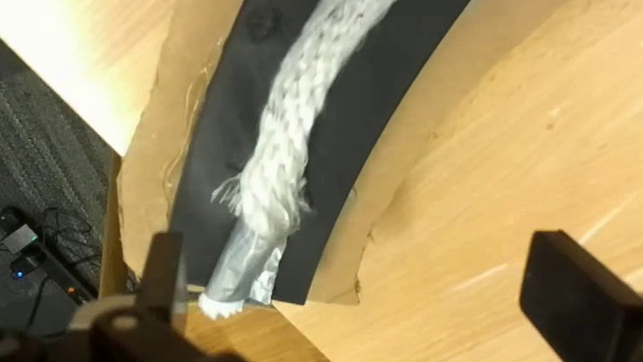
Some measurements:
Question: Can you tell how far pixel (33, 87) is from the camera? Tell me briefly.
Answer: 126.0 cm.

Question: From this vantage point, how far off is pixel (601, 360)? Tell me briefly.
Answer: I'd say 13.6 cm.

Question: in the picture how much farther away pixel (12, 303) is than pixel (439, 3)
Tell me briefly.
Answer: by 132.4 cm

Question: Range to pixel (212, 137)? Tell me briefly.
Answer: Looks like 23.3 cm.

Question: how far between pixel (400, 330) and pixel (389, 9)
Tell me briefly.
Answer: Close to 22.1 cm.

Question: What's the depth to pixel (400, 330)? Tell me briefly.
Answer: Somewhere near 37.9 cm.

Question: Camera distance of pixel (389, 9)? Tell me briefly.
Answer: Looks like 21.4 cm.

